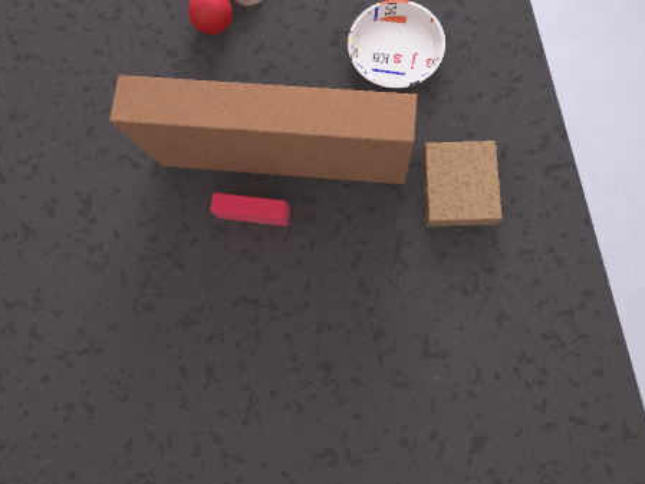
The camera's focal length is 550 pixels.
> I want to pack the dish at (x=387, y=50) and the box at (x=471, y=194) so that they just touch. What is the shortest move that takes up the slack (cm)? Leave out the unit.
5.7
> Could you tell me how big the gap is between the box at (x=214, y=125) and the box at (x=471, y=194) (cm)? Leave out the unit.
1.4
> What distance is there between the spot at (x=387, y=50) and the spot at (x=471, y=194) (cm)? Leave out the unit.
15.9
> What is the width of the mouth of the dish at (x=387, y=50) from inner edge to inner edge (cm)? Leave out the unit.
8.2
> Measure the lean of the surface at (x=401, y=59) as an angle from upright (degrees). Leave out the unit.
90
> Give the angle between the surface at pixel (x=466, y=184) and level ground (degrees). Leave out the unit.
0
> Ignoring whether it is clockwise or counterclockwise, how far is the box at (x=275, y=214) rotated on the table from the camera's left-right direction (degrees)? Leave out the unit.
8
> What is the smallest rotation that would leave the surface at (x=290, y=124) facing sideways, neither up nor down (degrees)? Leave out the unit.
90
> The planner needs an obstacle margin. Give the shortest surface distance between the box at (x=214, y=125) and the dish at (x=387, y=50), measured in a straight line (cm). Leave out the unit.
4.8
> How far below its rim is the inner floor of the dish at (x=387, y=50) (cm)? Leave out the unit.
1.2
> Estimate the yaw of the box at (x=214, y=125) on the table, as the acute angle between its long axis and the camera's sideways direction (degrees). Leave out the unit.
6
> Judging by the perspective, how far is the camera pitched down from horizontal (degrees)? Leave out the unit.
79
